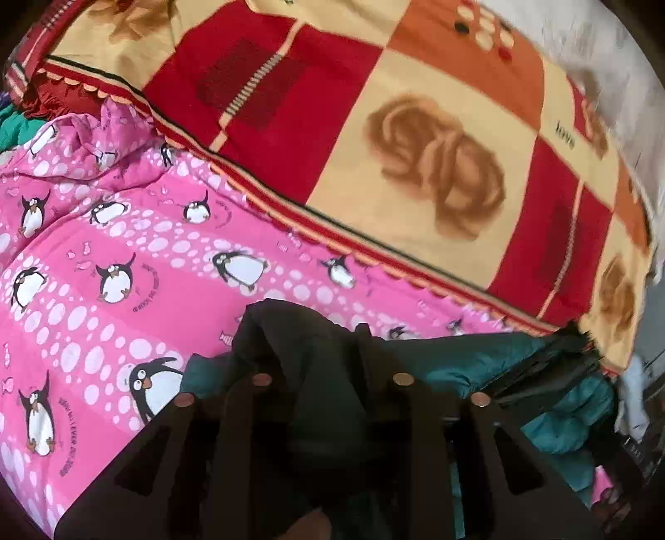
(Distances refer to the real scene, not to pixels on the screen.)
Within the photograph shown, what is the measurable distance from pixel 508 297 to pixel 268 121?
0.415 m

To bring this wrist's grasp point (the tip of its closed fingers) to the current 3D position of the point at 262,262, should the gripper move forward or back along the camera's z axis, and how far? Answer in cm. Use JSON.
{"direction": "forward", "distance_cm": 12.5}

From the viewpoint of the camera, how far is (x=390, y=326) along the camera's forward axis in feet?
0.959

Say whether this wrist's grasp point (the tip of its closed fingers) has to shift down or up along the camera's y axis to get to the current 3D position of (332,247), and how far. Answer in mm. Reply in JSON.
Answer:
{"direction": "up", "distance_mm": 64}

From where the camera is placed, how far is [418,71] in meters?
0.262

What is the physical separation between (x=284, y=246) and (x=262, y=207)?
5.5cm

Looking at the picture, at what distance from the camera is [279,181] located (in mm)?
291

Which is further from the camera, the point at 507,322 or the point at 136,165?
the point at 507,322

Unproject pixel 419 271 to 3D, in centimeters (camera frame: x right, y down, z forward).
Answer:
(11.5, -0.1, 31.6)

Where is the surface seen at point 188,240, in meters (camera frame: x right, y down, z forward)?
(-0.148, -0.033, 0.239)

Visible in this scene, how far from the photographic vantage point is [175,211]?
10.39 inches

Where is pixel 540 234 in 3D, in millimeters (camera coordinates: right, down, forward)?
(323, -58, 292)

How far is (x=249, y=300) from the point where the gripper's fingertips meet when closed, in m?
0.109

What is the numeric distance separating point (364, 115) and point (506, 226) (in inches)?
9.63

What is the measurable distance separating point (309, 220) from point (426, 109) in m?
0.221

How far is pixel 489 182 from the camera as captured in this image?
28.2 cm

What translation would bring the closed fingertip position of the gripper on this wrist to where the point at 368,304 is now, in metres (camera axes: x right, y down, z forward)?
(0.046, 0.003, 0.169)

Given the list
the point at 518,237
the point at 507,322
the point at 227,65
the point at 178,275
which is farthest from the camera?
the point at 507,322

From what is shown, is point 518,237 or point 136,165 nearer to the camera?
point 136,165

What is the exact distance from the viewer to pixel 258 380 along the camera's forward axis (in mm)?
84

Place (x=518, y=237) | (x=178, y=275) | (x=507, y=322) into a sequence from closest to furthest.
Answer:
(x=178, y=275) < (x=518, y=237) < (x=507, y=322)

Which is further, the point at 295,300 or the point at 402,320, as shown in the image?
the point at 402,320

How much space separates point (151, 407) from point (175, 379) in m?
0.027

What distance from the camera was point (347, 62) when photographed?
268 mm

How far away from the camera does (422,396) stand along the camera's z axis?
0.073 m

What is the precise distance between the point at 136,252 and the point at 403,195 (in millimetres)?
305

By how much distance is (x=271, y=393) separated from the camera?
80mm
